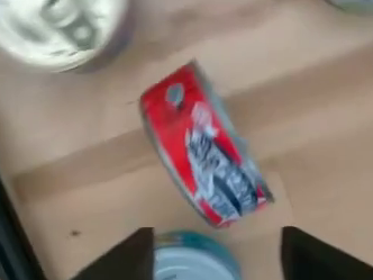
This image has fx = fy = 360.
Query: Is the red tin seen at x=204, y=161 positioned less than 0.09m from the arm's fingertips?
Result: Yes
